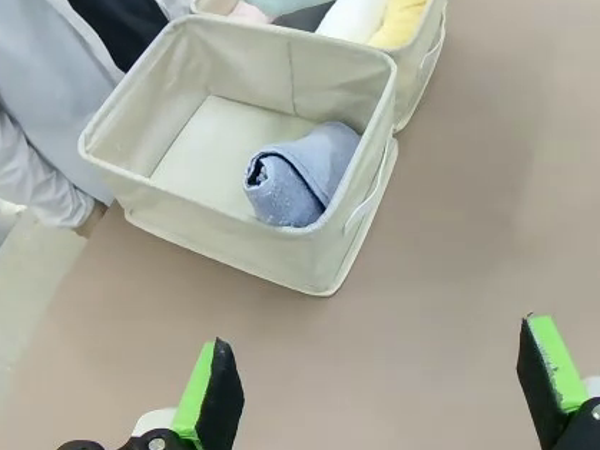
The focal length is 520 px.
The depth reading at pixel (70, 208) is 785mm.
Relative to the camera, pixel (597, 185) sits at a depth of 549mm.
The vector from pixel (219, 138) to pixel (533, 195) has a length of 387mm.
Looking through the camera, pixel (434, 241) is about 545mm away.
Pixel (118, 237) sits 599mm from the camera.
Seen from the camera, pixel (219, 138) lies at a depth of 642mm.
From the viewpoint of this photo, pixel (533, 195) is 555mm away.
